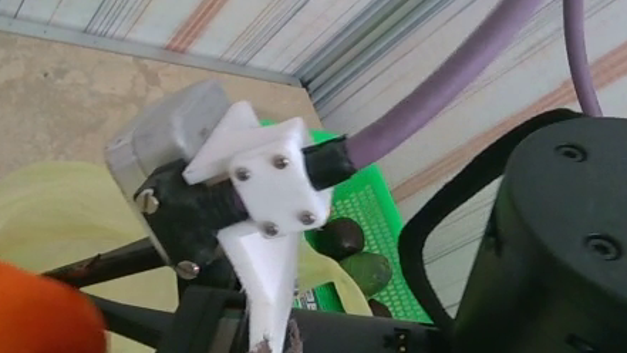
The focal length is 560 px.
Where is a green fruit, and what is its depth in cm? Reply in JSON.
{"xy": [370, 271], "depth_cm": 69.3}
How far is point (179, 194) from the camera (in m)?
0.12
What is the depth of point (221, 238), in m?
0.13
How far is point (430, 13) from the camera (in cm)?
86.0
